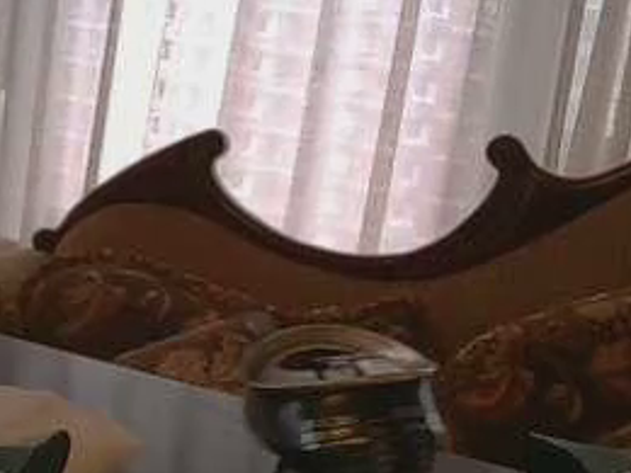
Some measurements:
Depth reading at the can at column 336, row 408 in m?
0.244 m
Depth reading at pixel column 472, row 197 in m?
2.256 m
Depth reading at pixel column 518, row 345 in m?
1.432 m
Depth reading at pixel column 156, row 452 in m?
0.423 m
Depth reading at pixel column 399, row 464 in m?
0.243 m
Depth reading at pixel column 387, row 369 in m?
0.256 m
